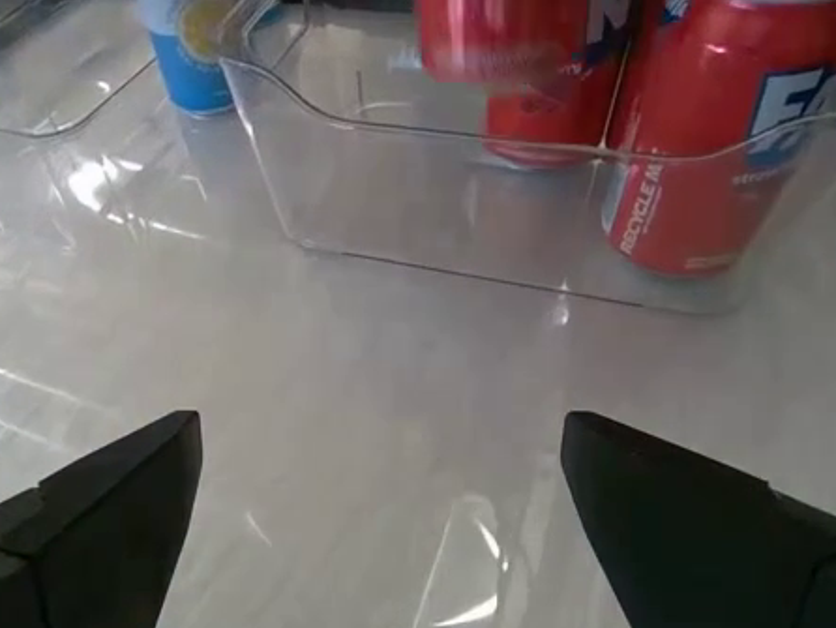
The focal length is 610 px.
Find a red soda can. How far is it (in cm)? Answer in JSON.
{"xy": [737, 75], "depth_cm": 20.2}
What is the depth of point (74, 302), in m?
0.318
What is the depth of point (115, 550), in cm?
7.5
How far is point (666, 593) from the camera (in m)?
0.080
